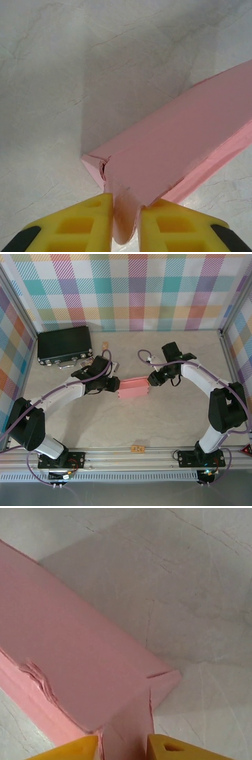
- the box located at (24, 632) forward distance from tips along the gripper's pointing direction: 27mm
- the box located at (24, 632) horizontal side vs hand: left
- wrist image vertical delta from the gripper axis to the box located at (24, 632): 32mm up
